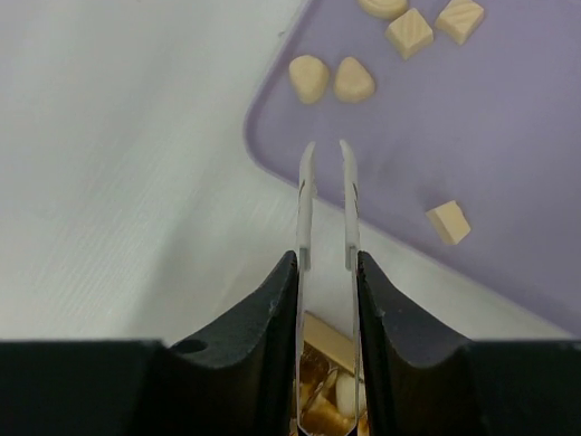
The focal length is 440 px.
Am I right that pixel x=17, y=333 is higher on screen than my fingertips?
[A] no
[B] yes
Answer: A
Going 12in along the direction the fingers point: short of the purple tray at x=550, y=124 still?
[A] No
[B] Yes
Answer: A
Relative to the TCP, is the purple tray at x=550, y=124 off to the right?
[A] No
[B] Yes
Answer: B
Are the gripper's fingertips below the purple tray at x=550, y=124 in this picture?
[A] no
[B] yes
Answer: B
